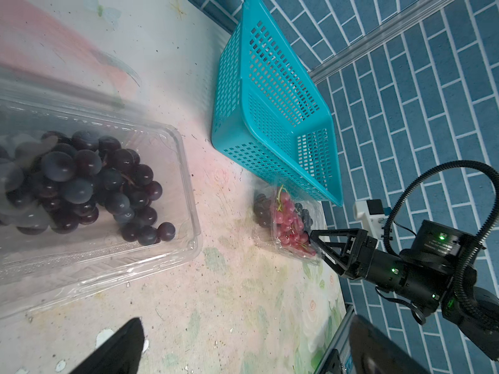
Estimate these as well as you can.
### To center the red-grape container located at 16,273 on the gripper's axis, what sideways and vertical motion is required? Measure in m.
0.175 m left, then 0.031 m down.

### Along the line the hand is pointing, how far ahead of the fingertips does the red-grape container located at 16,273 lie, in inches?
Around 2.2 in.

